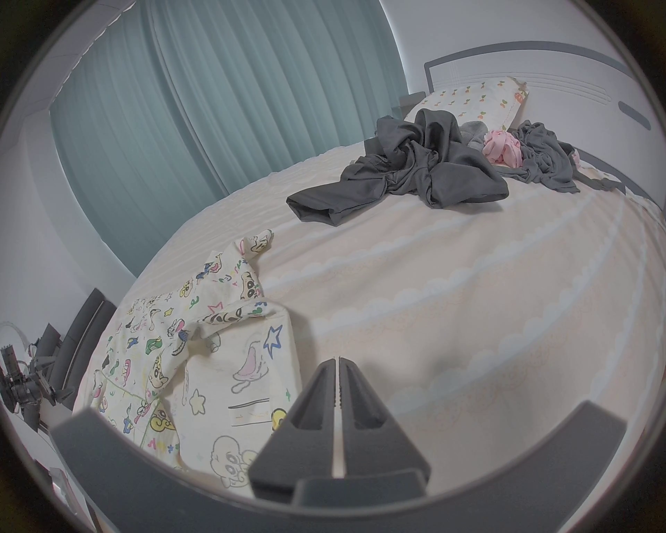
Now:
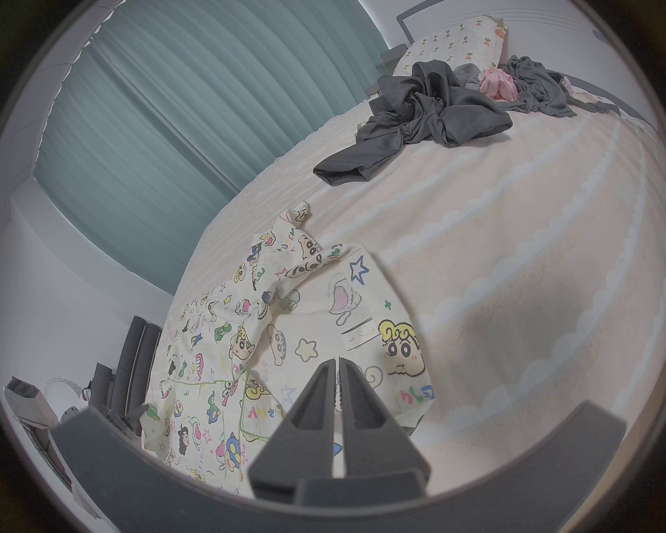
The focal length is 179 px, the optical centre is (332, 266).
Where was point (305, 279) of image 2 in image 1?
[226, 327]
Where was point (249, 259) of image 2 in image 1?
[198, 277]
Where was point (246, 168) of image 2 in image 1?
[241, 174]
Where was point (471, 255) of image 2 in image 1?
[413, 354]
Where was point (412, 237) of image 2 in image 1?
[353, 311]
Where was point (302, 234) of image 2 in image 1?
[247, 270]
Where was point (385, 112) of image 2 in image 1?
[376, 155]
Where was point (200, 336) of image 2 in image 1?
[136, 340]
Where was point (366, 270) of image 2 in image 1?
[279, 345]
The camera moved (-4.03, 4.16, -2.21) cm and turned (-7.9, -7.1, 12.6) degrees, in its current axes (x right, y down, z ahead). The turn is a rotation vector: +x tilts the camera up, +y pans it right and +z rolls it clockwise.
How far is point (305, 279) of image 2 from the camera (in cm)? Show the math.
Match in image 1: (226, 327)
Lens distortion: too large to triangulate
Depth: about 21.1 cm
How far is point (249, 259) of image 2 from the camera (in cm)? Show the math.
Match in image 1: (198, 277)
Lens distortion: too large to triangulate
Depth: about 33.8 cm
